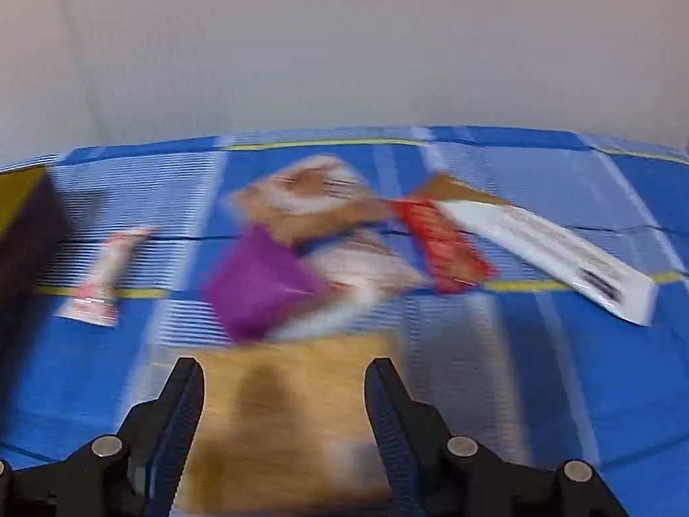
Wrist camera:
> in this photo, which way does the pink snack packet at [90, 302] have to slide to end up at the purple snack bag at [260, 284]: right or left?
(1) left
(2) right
(2)
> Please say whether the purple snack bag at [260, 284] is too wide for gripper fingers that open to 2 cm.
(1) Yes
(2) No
(1)
